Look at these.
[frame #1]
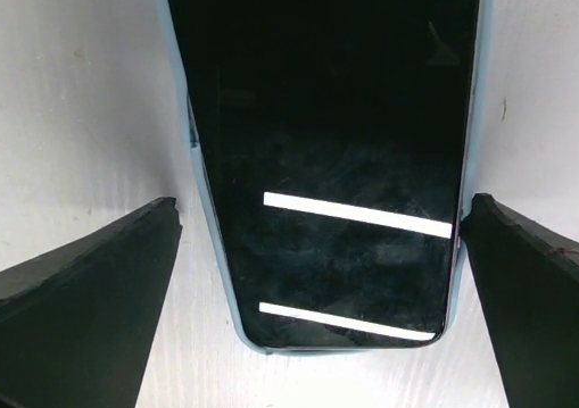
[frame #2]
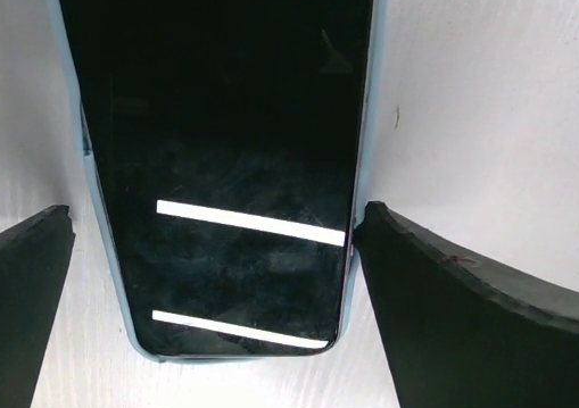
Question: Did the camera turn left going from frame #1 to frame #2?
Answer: No

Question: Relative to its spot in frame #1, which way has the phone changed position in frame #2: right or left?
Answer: Left

